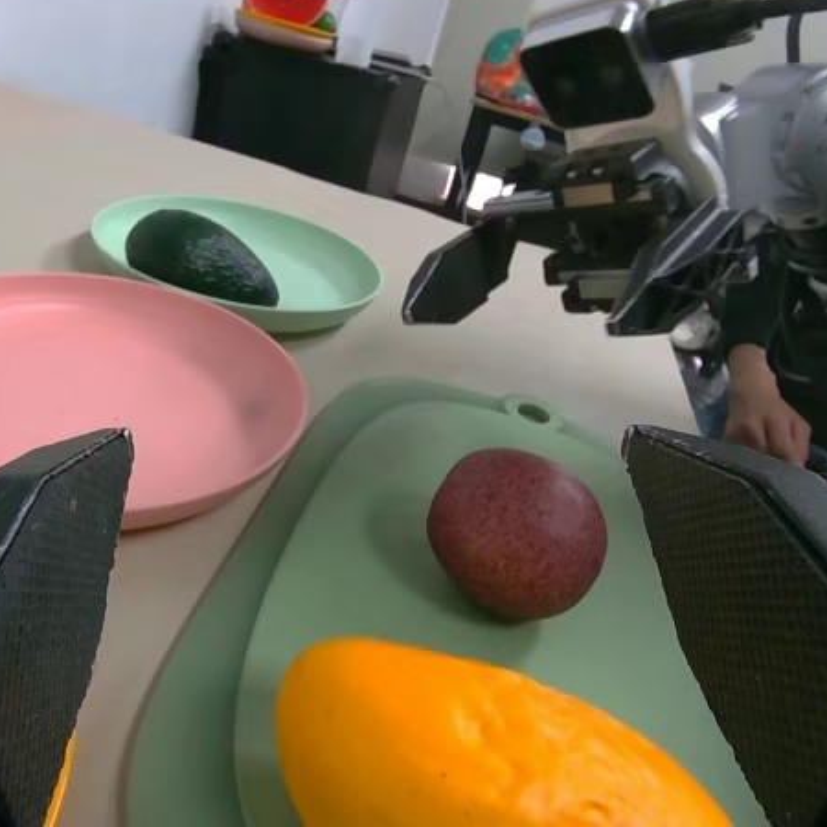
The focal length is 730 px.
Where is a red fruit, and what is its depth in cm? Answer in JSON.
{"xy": [517, 524], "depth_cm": 23.5}
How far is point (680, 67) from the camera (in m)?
0.249
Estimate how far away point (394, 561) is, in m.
0.266
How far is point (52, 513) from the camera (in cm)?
7.4
